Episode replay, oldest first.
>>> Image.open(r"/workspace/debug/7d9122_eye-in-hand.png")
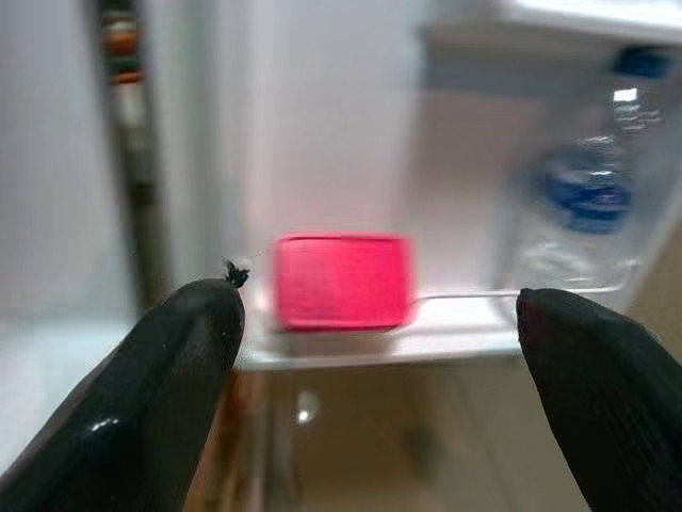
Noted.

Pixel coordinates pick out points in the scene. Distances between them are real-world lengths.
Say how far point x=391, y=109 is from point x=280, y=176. 0.075 m
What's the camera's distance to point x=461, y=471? 0.919 m
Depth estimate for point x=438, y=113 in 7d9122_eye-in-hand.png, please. 0.251 m
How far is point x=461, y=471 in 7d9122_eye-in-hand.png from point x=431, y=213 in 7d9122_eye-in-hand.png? 0.820 m
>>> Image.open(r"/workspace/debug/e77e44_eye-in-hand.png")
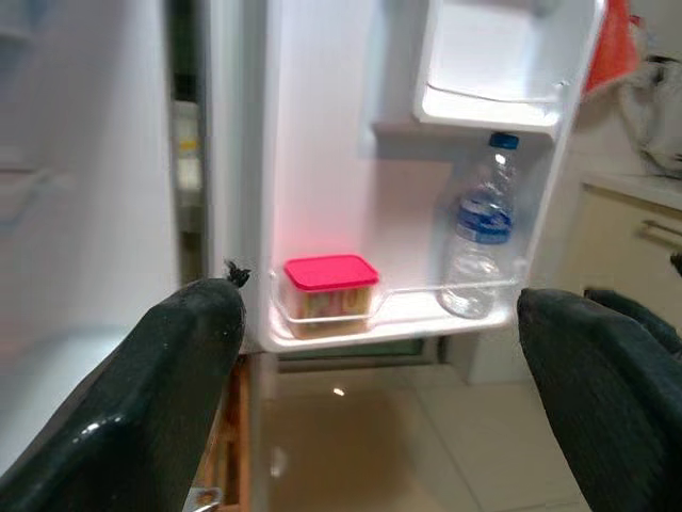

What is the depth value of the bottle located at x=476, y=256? 0.471 m
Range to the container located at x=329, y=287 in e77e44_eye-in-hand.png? 0.400 m
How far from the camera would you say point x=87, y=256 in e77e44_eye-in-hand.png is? 0.385 m
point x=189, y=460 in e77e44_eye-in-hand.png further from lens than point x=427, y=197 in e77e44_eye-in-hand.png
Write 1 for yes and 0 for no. 0
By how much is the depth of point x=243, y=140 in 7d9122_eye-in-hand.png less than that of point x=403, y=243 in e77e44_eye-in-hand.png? 0.242 m
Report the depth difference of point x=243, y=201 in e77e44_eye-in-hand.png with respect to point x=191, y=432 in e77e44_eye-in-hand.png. 0.307 m
